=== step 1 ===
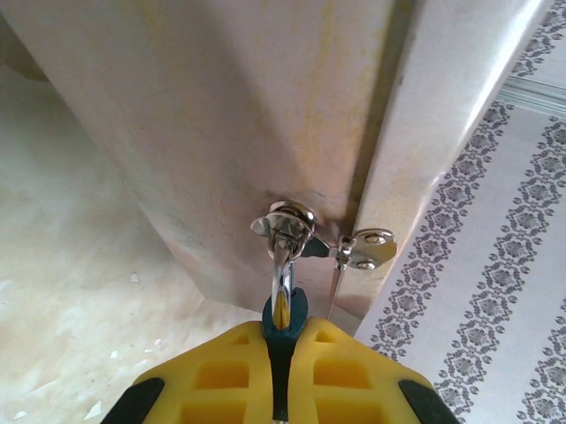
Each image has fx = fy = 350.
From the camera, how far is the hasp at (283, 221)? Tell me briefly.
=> About 79 millimetres.
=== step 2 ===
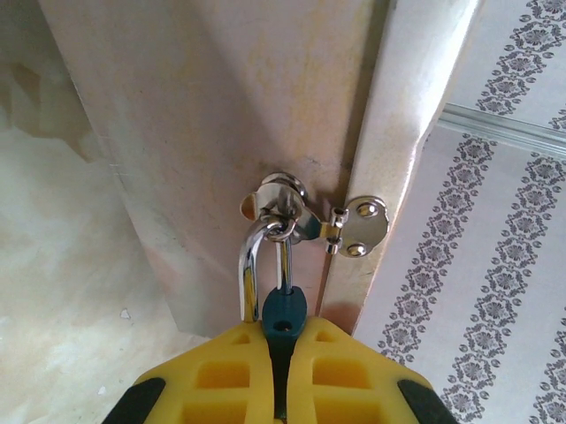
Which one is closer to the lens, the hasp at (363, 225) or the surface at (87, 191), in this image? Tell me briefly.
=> The hasp at (363, 225), by the look of it.
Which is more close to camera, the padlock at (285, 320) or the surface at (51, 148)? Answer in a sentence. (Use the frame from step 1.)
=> The padlock at (285, 320) is nearer.
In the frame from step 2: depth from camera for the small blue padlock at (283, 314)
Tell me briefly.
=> Looks like 83 millimetres.
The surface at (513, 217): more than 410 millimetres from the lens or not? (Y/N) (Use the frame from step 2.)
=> Y
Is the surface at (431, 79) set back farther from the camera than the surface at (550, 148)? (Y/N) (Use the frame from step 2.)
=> N
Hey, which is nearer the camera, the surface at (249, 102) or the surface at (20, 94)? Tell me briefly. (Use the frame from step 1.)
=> The surface at (249, 102), by the look of it.
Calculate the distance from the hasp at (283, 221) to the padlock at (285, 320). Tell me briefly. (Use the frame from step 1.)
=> Around 23 millimetres.
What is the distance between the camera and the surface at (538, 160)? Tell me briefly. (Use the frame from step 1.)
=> About 668 millimetres.
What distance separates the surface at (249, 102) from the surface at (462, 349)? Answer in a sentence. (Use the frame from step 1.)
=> I'd say 727 millimetres.
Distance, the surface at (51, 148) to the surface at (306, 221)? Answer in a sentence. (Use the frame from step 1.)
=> I get 105 millimetres.
